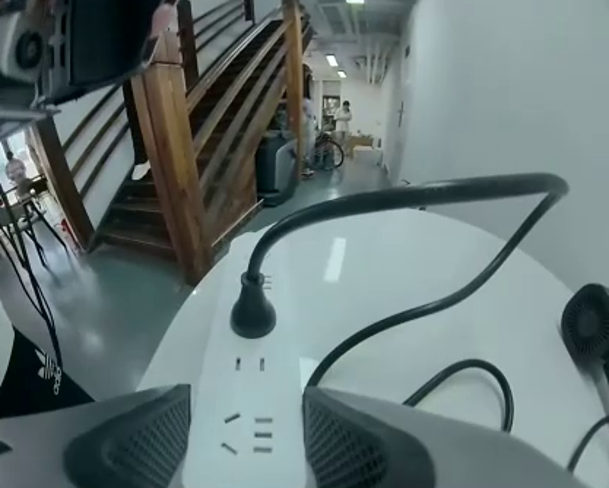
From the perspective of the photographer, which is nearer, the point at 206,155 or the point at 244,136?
the point at 206,155

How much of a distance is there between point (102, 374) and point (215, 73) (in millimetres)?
1764

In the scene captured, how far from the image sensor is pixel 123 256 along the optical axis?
4.678 ft

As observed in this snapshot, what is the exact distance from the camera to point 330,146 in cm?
369.7

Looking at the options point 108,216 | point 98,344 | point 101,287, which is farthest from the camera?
point 108,216

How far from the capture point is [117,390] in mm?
693

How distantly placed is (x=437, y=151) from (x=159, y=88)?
65.29 inches

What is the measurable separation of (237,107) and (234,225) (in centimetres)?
91.1

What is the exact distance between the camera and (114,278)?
1245 mm

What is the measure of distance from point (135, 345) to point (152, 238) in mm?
849

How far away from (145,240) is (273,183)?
52.14 inches

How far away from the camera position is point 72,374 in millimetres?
664

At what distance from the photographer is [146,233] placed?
1485 mm

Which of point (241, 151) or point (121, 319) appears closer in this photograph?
point (121, 319)

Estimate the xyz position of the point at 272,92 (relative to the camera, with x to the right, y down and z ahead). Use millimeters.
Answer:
(-238, -1465, 1971)

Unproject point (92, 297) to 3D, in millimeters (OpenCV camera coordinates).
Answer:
(-1486, 339, 1077)

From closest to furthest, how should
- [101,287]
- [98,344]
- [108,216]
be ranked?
[98,344] → [101,287] → [108,216]

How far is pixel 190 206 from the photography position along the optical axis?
100.9 centimetres

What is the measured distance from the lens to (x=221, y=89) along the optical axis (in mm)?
1189

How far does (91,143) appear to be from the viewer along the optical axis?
1.354m

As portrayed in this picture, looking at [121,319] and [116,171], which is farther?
[116,171]

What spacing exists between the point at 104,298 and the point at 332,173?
339.1 cm

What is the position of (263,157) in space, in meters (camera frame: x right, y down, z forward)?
(-0.356, -0.827, 2.036)
